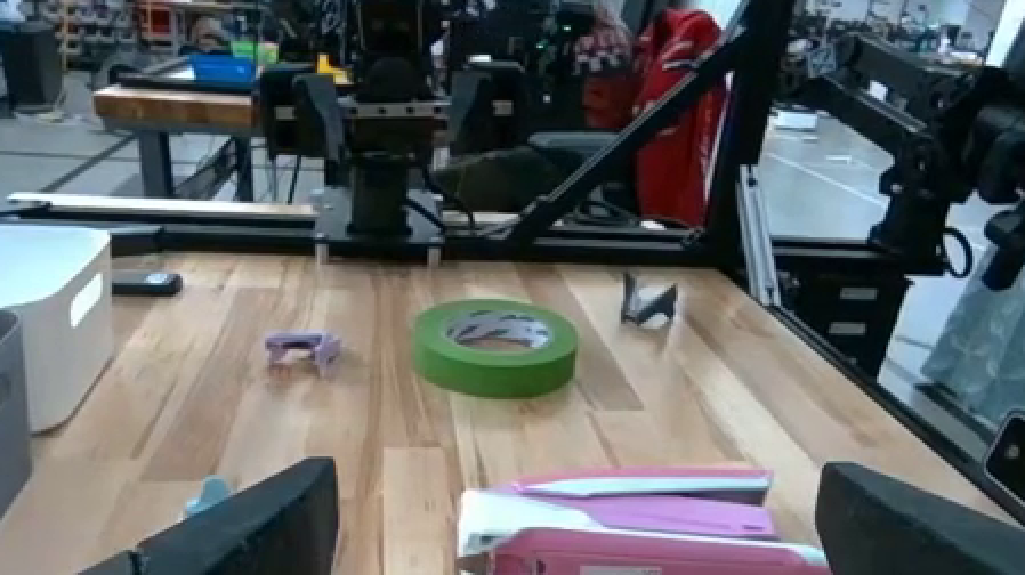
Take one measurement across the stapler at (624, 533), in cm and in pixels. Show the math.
True span: about 15.3 cm
Edges: (457, 528), (777, 538)
Apparent span = sqrt((777 - 457)^2 + (538 - 528)^2) = 320 px
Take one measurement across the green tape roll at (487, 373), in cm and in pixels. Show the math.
True span: about 11.6 cm
Edges: (414, 349), (576, 349)
Apparent span = 576 - 414 = 162 px
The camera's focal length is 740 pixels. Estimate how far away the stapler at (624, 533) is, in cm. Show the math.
Distance = focal length * true span / apparent span = 740 * 15.3 / 320 = 35.4 cm
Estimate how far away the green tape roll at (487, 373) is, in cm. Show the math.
Distance = focal length * true span / apparent span = 740 * 11.6 / 162 = 53.0 cm
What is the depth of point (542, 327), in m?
0.567
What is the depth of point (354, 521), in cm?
37.8
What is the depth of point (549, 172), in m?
0.828
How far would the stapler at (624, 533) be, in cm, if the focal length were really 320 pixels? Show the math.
Distance = focal length * true span / apparent span = 320 * 15.3 / 320 = 15.3 cm
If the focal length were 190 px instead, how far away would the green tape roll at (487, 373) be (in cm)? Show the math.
Distance = focal length * true span / apparent span = 190 * 11.6 / 162 = 13.6 cm
